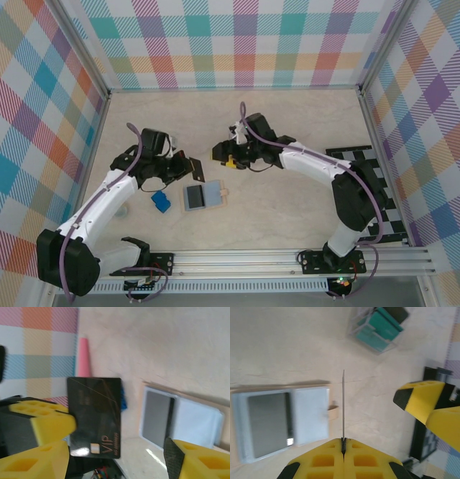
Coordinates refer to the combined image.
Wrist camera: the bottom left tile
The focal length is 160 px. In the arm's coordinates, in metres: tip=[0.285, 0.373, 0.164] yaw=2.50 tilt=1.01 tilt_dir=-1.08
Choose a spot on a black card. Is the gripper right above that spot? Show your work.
Black card: pixel (94, 416)
Where the gripper would land: (223, 412)
Error right in the picture ≈ -0.062 m
Error up in the picture ≈ 0.003 m
Picture right, in the arm's axes = (cos(yaw), sin(yaw)) = (cos(2.50), sin(2.50)) = (-0.801, 0.598)
Picture up, in the arm's axes = (-sin(yaw), cos(yaw)) = (-0.598, -0.801)
Move = error right × picture right + error up × picture up = -0.062 × (-0.801, 0.598) + 0.003 × (-0.598, -0.801) = (0.048, -0.039) m
New position = tip + move = (0.285, 0.373) + (0.048, -0.039) = (0.333, 0.334) m
Distance to move = √(0.048² + (-0.039)²) = 0.062 m
Lined up (within 0.02 m)? 0.062 ≥ 0.02, so no
